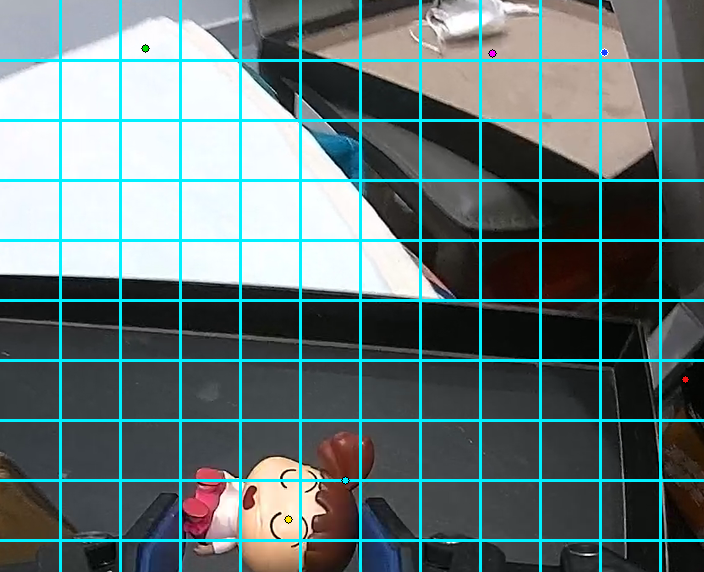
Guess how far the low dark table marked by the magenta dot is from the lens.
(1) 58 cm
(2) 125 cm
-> (1)
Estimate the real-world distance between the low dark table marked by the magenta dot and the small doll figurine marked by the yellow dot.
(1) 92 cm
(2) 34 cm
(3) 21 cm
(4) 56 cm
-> (4)
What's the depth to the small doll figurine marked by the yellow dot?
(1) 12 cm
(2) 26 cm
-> (1)
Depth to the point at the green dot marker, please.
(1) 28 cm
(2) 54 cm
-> (2)
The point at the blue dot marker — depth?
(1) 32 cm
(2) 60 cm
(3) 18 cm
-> (2)
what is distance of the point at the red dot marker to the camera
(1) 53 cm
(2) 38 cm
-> (1)
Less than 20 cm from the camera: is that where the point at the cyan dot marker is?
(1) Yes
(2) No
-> (1)
